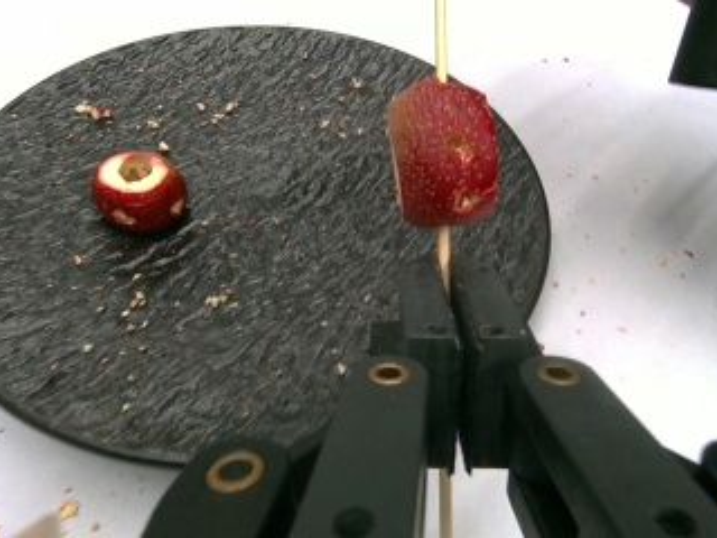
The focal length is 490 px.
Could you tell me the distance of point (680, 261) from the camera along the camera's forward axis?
0.197m

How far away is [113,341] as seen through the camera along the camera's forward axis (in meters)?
0.144

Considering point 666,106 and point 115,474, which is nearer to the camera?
point 115,474

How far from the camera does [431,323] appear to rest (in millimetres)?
81

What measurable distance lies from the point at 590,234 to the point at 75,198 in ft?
0.663

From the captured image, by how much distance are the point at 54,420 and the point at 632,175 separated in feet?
0.815

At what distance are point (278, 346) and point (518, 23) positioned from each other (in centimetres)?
28.1

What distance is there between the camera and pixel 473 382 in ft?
0.251

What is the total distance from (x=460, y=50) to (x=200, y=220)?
0.196 meters

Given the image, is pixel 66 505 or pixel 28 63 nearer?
pixel 66 505

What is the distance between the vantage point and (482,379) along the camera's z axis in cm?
7.5

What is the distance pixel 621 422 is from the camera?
58mm

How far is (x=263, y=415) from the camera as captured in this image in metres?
0.129

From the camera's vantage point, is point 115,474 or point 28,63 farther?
point 28,63

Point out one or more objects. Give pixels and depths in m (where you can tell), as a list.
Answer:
- skewer (438, 34)
- plate (254, 279): 0.167 m

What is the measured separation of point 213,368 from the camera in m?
0.142

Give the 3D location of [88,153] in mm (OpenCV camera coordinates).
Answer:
(-102, -44, 191)

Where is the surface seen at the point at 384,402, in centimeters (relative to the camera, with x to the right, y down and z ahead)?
(0.4, 1.8, 6.5)
